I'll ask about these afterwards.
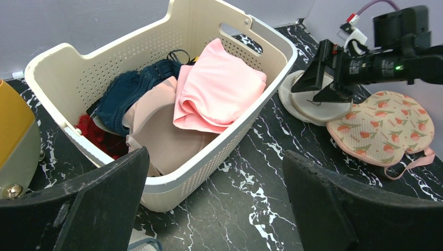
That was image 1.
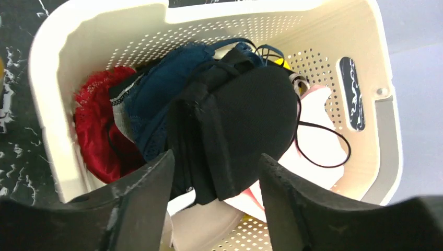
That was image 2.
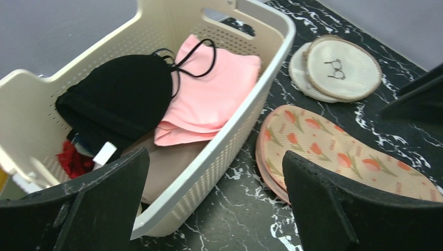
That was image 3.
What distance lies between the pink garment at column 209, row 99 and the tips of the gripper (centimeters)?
Close to 19.2 cm.

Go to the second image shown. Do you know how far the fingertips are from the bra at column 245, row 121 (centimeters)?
The fingertips are 5.6 cm from the bra at column 245, row 121.

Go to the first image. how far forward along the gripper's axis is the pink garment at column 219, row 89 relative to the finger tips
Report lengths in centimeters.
Looks like 22.4 cm.

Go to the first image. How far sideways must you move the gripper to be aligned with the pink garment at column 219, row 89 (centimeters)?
0.4 cm right or so.

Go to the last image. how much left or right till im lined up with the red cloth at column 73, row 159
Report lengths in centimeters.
It's 22.2 cm left.

